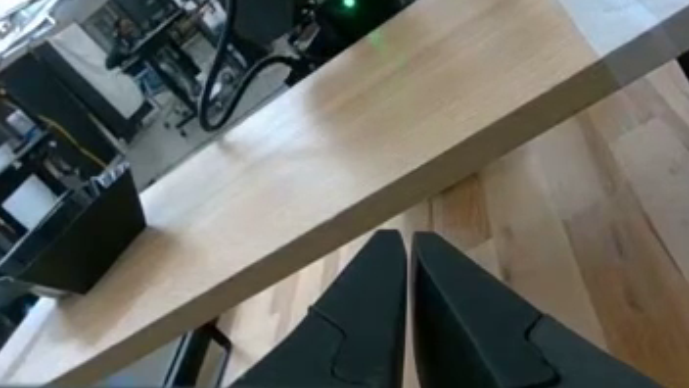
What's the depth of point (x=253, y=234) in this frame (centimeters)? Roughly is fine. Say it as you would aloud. Twenty-seven centimetres
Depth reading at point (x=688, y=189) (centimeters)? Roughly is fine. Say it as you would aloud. Thirty-four centimetres
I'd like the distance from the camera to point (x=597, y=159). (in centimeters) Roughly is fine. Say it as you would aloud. Forty-one centimetres
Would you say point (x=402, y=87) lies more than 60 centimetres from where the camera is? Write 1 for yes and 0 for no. 0
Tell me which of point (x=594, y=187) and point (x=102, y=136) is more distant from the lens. Point (x=102, y=136)
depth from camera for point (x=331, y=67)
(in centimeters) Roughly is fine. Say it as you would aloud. Forty centimetres
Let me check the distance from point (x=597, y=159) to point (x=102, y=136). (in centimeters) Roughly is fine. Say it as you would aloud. Two hundred ninety-seven centimetres
